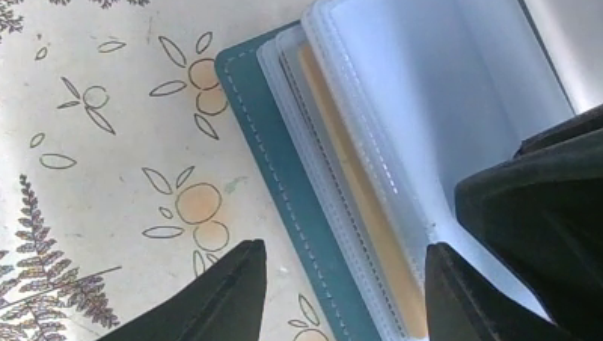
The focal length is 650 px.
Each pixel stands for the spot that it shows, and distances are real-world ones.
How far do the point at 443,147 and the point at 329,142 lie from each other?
0.103 ft

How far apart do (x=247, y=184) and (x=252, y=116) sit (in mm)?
19

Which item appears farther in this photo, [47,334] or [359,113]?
[47,334]

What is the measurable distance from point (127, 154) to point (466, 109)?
95 millimetres

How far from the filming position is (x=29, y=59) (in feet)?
0.619

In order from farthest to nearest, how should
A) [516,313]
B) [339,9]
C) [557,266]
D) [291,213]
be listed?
1. [291,213]
2. [339,9]
3. [557,266]
4. [516,313]

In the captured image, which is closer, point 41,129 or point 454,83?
point 454,83

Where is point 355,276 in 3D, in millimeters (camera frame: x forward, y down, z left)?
(180, 30, -15)

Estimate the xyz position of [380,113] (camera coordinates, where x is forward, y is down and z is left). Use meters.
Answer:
(0.161, -0.014, -0.020)

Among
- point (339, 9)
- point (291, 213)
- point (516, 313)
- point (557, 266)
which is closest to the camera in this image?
point (516, 313)

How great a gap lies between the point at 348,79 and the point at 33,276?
0.342 ft

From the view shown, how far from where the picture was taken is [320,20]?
16.1 centimetres

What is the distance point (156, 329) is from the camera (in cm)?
9.4

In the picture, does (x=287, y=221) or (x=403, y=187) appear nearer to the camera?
(x=403, y=187)

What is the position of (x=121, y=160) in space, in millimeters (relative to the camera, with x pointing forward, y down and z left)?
(187, -3, 50)

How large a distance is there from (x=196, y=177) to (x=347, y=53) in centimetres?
5.7

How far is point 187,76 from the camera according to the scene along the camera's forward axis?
188 mm

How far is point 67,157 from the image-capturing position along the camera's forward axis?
0.188 meters

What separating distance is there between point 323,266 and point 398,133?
0.045 meters

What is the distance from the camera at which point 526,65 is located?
0.166m

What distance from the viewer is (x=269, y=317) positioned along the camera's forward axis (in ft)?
0.609

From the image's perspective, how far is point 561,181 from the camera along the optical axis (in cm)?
10.7

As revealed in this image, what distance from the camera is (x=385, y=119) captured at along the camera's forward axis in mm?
161
